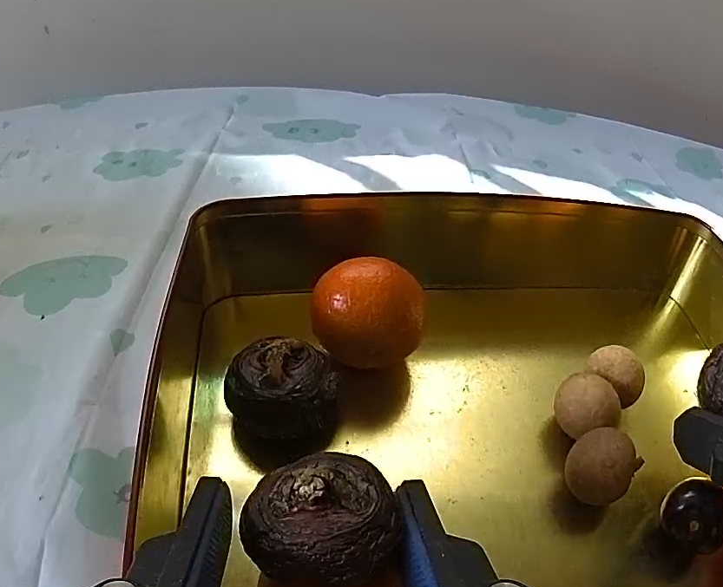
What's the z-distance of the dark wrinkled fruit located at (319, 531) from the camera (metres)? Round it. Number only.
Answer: 0.09
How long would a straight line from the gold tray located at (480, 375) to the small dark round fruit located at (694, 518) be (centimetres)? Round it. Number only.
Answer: 10
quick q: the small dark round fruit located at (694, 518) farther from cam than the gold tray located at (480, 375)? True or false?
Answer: False.
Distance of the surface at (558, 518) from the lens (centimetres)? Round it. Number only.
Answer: 16
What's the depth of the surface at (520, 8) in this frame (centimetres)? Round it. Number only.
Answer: 49
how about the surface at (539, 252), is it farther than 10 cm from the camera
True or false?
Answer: True.
